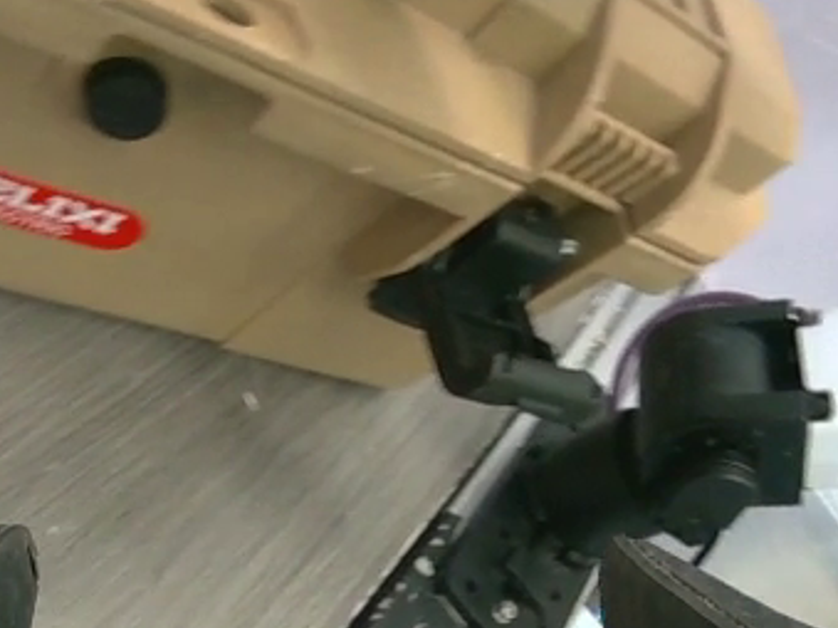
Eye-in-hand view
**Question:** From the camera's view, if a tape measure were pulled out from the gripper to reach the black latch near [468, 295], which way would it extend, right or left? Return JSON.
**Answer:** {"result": "right"}

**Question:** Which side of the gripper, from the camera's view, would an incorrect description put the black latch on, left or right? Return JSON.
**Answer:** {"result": "left"}

